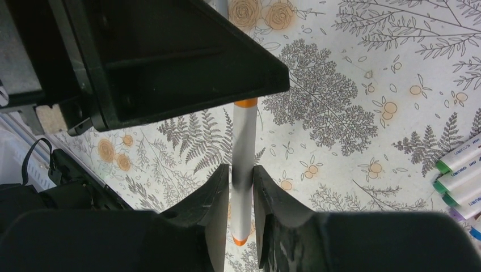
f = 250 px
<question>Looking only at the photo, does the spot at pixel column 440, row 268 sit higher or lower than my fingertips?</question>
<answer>Lower.</answer>
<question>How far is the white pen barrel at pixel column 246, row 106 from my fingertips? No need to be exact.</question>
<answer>4 centimetres.</answer>
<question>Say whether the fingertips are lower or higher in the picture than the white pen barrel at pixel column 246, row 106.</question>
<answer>Lower.</answer>
